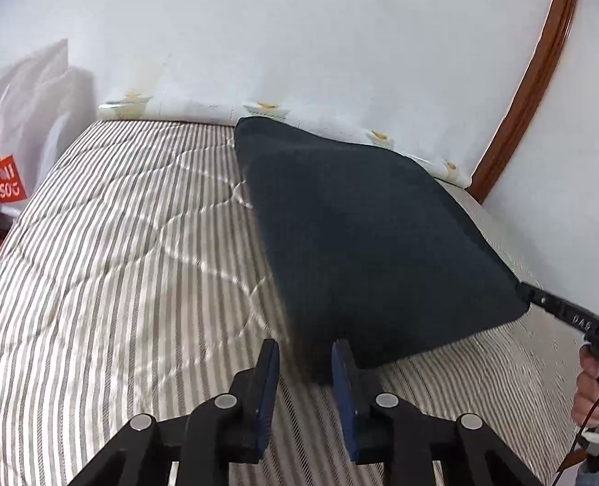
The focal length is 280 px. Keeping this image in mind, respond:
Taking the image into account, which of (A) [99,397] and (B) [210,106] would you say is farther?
(B) [210,106]

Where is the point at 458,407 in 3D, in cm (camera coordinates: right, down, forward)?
(14.0, 13.9, 18.6)

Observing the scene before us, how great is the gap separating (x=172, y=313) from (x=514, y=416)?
35.2 centimetres

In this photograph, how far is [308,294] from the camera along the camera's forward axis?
0.165 meters

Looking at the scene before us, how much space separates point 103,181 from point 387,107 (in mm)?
549

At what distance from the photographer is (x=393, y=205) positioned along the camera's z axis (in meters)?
0.247

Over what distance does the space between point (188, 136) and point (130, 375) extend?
0.370m

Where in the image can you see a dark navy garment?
[368, 250]

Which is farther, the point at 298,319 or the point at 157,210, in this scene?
the point at 157,210

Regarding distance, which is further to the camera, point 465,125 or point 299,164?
point 465,125

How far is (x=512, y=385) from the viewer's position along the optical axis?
22.6 cm

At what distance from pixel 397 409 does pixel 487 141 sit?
86.4cm

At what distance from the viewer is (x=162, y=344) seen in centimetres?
16.1

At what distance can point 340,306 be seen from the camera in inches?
6.32

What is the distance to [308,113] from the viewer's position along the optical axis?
1.704 ft

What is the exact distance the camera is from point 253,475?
11.5cm

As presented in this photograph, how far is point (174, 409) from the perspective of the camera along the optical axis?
132mm

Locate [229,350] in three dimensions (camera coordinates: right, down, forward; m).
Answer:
(-0.046, 0.071, 0.173)
